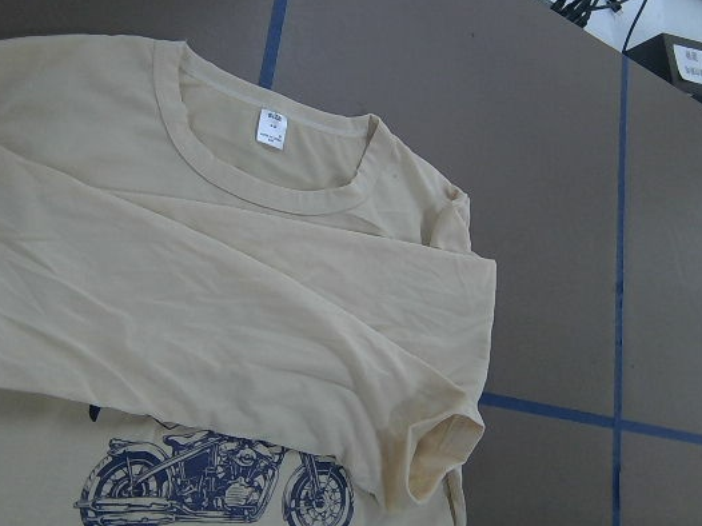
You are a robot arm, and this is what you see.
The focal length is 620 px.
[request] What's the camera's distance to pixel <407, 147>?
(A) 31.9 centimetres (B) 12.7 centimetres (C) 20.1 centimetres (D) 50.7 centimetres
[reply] D
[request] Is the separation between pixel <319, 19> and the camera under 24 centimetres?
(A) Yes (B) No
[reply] B
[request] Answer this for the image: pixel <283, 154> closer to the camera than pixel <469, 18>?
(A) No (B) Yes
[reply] B
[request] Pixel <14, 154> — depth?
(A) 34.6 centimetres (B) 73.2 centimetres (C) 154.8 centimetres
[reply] A
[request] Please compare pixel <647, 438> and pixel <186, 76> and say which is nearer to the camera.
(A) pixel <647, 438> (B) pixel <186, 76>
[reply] B
